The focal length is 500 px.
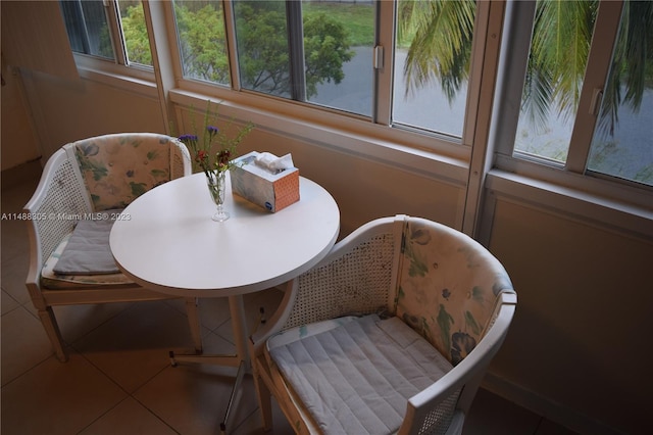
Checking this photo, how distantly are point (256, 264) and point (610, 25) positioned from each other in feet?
3.71

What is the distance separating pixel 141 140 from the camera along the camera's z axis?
86.7 inches

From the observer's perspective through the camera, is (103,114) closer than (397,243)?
No

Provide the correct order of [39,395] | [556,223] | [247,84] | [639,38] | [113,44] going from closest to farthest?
[639,38]
[556,223]
[39,395]
[247,84]
[113,44]

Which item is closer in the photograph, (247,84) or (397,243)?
(397,243)

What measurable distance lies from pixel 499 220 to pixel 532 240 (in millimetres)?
119

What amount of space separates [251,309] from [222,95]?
3.36 feet

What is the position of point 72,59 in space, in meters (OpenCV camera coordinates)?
(-1.49, -0.93, 2.96)

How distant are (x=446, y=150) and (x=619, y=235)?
1.93ft

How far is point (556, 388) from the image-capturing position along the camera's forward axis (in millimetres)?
1750

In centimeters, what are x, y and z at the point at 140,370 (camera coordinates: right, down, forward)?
(-75, 62, 204)

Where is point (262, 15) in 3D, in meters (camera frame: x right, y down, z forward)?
(-0.27, -0.85, 2.12)

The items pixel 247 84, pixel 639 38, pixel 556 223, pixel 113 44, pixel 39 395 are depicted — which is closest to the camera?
pixel 639 38

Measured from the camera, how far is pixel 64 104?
3293 mm

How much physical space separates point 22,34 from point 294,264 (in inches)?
109

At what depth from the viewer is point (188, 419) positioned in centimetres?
183

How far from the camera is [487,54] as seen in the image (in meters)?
1.45

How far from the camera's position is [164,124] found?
2662 millimetres

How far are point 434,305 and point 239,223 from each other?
0.66 m

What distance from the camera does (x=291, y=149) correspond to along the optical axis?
2156 mm

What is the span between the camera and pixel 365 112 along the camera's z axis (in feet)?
6.36

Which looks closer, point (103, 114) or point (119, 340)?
point (119, 340)

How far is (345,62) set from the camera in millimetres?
1927
